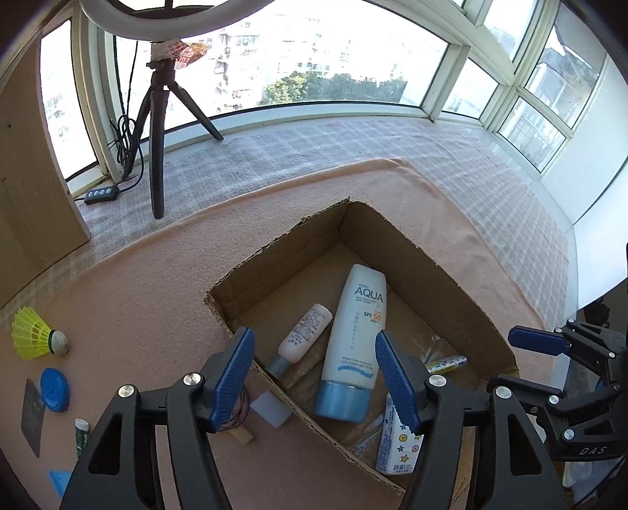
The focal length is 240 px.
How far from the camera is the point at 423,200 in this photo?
361mm

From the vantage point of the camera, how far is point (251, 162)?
1.093 feet

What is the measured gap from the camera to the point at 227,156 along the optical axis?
33.2 centimetres

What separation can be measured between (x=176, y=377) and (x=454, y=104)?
122.1cm

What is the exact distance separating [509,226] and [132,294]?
26.95 inches

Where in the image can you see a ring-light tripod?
[156,156]

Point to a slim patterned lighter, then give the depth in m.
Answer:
(448, 362), 0.211 m

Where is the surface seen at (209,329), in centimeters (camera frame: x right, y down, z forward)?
(-9.8, 5.5, 20.0)

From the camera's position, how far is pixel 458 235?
0.336 m

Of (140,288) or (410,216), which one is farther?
(410,216)

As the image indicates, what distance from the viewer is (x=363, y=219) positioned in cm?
23.2

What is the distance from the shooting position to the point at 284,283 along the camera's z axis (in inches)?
9.15

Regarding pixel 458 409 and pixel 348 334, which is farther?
pixel 348 334

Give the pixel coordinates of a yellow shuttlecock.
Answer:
(33, 334)

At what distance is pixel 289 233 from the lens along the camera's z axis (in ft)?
0.623

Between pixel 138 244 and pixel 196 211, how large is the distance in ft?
0.276

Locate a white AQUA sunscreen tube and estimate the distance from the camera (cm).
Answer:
[355, 337], 18.8 cm

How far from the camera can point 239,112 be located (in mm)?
377

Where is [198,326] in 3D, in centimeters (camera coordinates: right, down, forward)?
(-10.8, 5.3, 19.9)

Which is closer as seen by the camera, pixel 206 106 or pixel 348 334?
pixel 348 334

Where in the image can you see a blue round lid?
(54, 389)

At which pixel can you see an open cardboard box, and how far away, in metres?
(274, 258), 0.195 metres

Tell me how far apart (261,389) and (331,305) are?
10.2 cm
